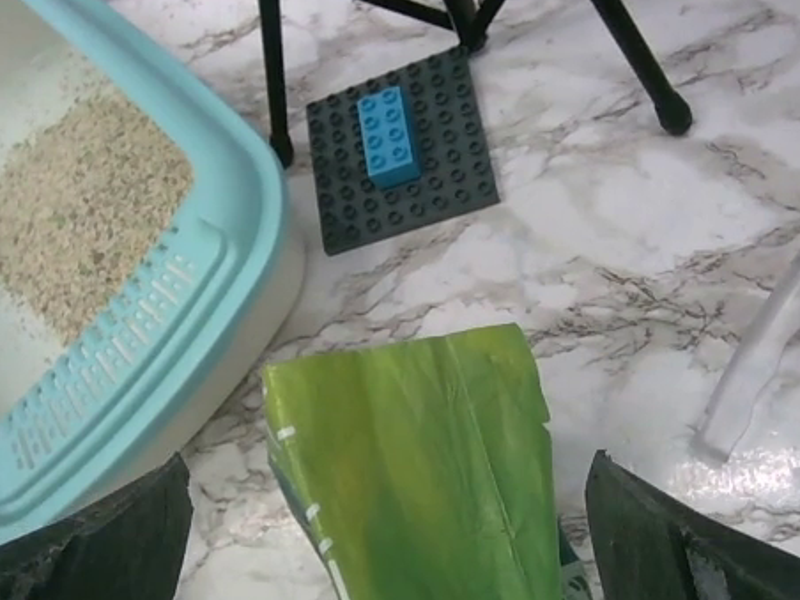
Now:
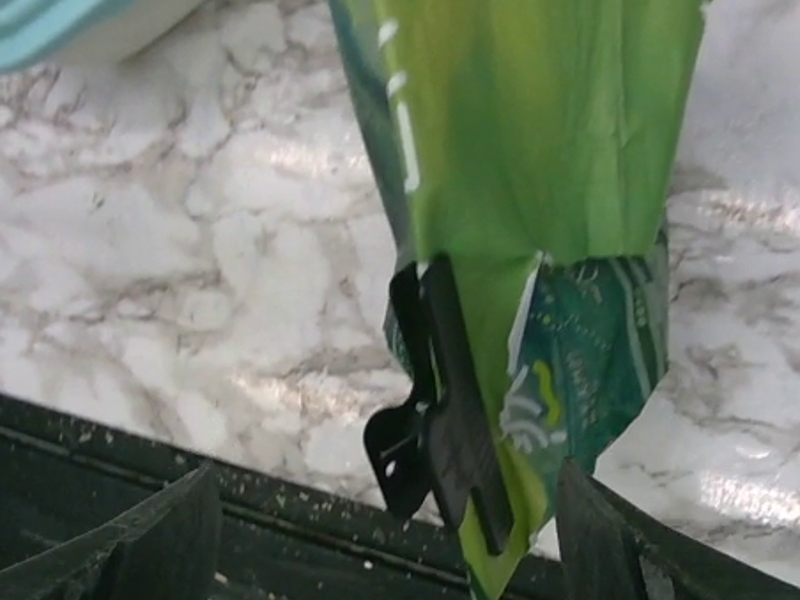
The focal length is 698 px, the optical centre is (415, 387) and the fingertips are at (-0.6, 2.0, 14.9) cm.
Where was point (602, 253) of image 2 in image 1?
out of view
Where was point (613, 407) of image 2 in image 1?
out of view
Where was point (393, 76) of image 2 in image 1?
[323, 541]
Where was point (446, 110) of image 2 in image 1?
[366, 554]
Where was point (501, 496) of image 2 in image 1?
out of view
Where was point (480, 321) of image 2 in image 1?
out of view
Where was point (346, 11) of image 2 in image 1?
[285, 478]
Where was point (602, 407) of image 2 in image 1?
out of view
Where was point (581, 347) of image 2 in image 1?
out of view
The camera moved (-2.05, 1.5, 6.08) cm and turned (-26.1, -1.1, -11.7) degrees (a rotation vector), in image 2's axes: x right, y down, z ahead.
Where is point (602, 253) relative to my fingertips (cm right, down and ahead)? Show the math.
Same point in image 1: out of view, so can't triangulate
Estimated depth ≈ 22.7 cm
Right of the camera = (x − centre x) × depth / focal length = (602 − 415) × 22.7 / 698 = 6.1 cm
Down from the camera = (y − centre y) × depth / focal length = (253 − 387) × 22.7 / 698 = -4.4 cm
Offset = (right, down, depth) − fingertips = (6.1, -4.4, 22.7) − (-0.6, 2.0, 14.9) = (6.7, -6.4, 7.8) cm
Would the fingertips close on that exact spot? no
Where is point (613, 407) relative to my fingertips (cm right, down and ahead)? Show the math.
Same point in image 1: out of view, so can't triangulate
Estimated depth ≈ 26.9 cm
Right of the camera = (x − centre x) × depth / focal length = (613 − 415) × 26.9 / 698 = 7.6 cm
Down from the camera = (y − centre y) × depth / focal length = (407 − 387) × 26.9 / 698 = 0.8 cm
Offset = (right, down, depth) − fingertips = (7.6, 0.8, 26.9) − (-0.6, 2.0, 14.9) = (8.2, -1.2, 12.0) cm
Would the fingertips close on that exact spot? no
